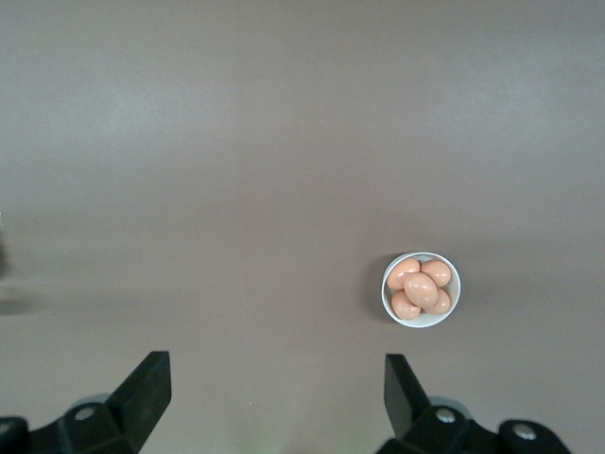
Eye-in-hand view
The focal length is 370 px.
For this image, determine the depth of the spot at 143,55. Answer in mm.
approximately 523 millimeters
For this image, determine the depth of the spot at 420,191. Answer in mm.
approximately 563 millimeters
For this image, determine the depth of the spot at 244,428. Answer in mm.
approximately 638 millimeters
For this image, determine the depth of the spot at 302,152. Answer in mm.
approximately 551 millimeters
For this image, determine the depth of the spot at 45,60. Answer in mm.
approximately 524 millimeters
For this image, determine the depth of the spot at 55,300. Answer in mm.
approximately 592 millimeters
